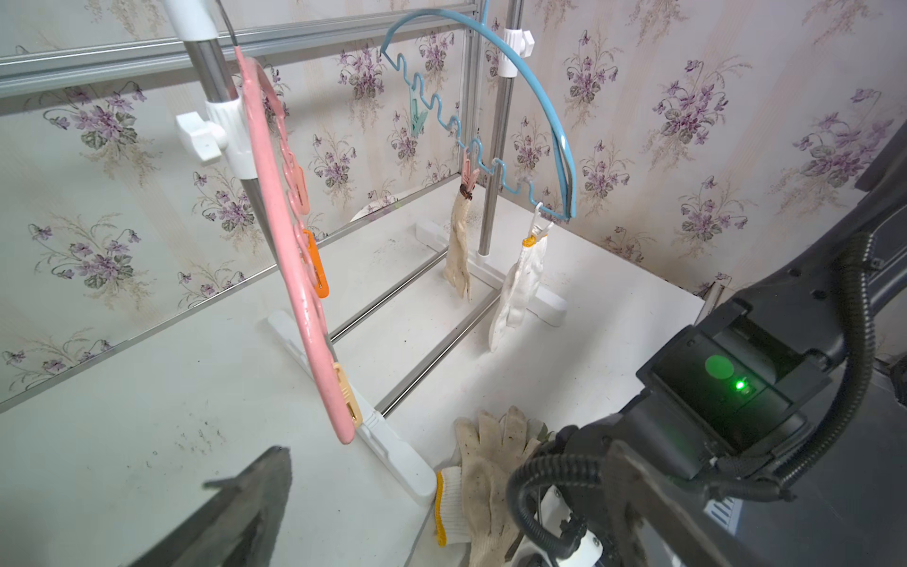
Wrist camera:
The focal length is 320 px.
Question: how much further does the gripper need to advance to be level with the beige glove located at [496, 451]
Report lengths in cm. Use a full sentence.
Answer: The forward offset of the beige glove located at [496, 451] from the gripper's fingertips along the tool axis is 23.0 centimetres.

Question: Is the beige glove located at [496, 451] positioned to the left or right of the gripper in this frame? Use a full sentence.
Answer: Relative to the end effector, the beige glove located at [496, 451] falls on the right.

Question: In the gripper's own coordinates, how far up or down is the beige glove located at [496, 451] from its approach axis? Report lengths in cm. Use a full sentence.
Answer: The up/down move of the end effector in its own frame that lines it up with the beige glove located at [496, 451] is 31.0 centimetres down.

